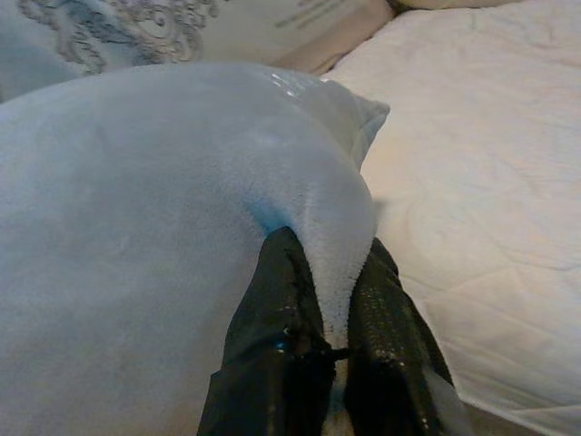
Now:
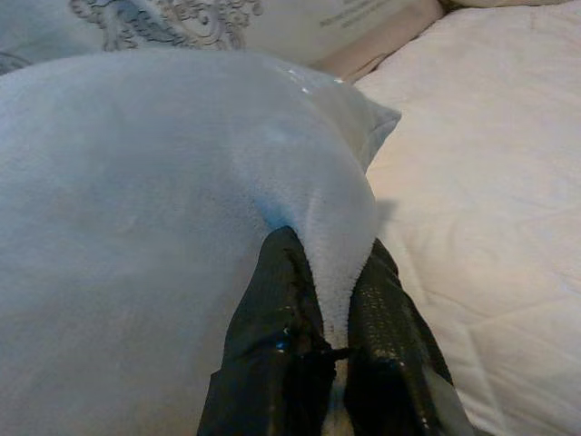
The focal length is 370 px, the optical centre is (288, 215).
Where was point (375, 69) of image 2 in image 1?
[332, 68]
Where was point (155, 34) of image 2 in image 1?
[111, 35]
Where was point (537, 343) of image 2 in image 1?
[486, 311]
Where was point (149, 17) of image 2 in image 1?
[103, 19]
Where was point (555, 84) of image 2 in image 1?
[495, 79]
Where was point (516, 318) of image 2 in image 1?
[466, 290]
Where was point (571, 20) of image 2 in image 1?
[507, 21]
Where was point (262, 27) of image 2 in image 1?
[219, 29]
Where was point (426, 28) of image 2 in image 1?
[378, 29]
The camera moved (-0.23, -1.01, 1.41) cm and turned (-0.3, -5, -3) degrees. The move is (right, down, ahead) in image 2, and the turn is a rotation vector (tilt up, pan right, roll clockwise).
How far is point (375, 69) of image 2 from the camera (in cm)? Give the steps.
In image 1: (332, 68)
Lens distortion: small
Without the rotation = (332, 68) rotated by (0.3, 5, 3) degrees = (373, 67)
Parallax in x = 373 − 375 = -2 px, too small to triangulate
Depth ≈ 82.4 cm
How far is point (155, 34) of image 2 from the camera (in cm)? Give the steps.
In image 1: (111, 35)
Lens distortion: small
Without the rotation = (111, 35) rotated by (0.3, 5, 3) degrees = (158, 31)
Parallax in x = 158 − 155 = 3 px, too small to triangulate
Depth ≈ 46.8 cm
